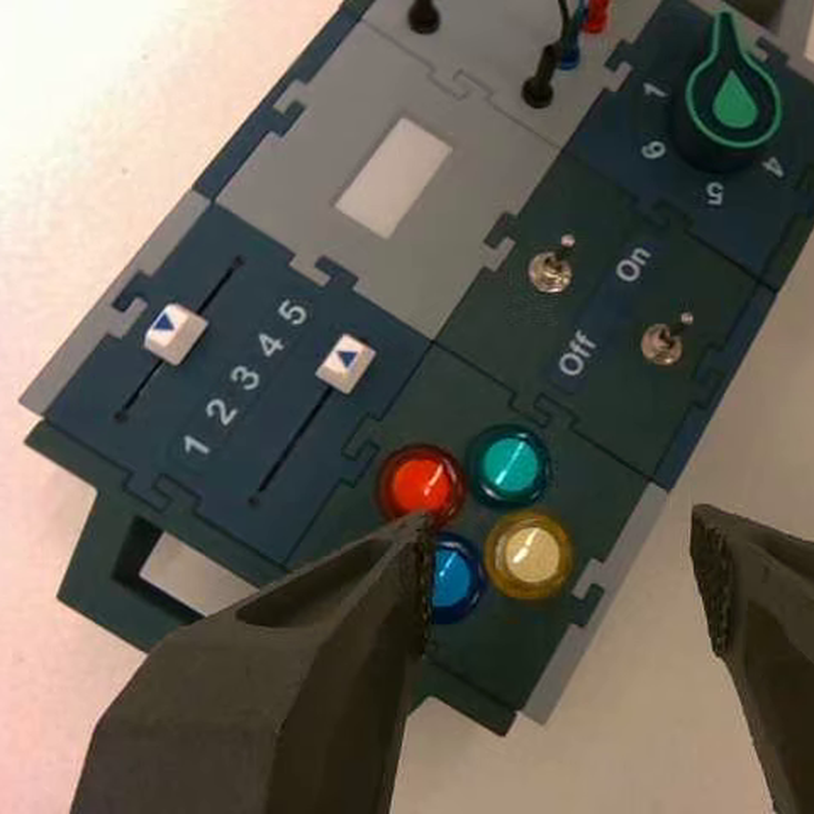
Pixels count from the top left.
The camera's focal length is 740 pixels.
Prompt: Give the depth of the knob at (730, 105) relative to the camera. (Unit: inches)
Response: Approximately 11.6 in

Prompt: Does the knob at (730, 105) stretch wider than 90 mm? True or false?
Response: False

